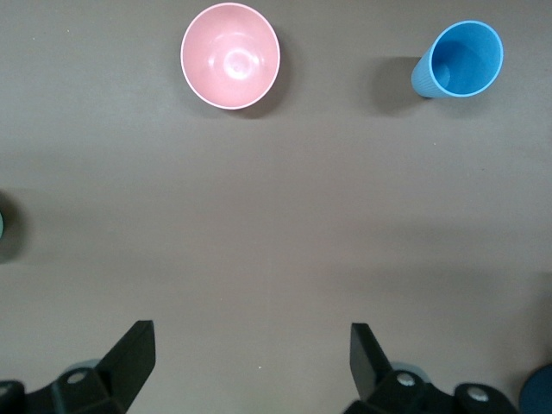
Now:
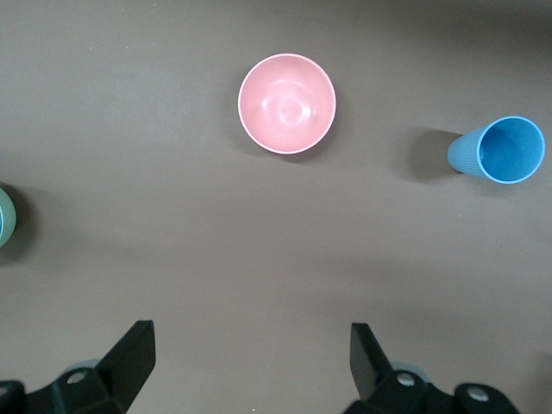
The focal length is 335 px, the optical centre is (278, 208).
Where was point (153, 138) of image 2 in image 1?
[113, 118]
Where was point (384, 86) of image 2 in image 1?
[331, 20]
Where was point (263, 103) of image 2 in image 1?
[210, 61]
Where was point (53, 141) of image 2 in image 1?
[20, 138]
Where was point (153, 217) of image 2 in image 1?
[128, 197]
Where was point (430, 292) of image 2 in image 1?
[415, 227]
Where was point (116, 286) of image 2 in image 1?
[108, 269]
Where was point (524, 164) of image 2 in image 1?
[485, 72]
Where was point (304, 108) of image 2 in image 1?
[252, 58]
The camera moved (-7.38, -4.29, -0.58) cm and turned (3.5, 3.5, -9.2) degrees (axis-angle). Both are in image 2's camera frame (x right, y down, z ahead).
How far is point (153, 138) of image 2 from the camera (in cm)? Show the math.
Match in image 1: (113, 118)
Lens distortion: small
With the camera's turn undone = (113, 118) rotated by (-3.5, -3.5, 9.2) degrees = (105, 110)
Shift in x = 105 - 153 = -48 px
Pixels from centre = 105 - 278 = -173 px
Depth = (focal length * move right - pixels from centre * move ahead) / shift = (335 * (-7.38) - (-173) * (-0.58)) / (-48) = (-2472.3 - 100.34) / (-48) = -2572.64 / (-48) = 53.6 cm
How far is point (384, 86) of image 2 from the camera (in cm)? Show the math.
Match in image 1: (331, 20)
Lens distortion: small
With the camera's turn undone = (331, 20) rotated by (-3.5, -3.5, 9.2) degrees = (335, 56)
Shift in x = 335 - 384 = -49 px
Pixels from centre = 335 - 278 = 57 px
Depth = (focal length * move right - pixels from centre * move ahead) / shift = (335 * (-7.38) - 57 * (-0.58)) / (-49) = (-2472.3 - (-33.06)) / (-49) = -2439.24 / (-49) = 49.8 cm
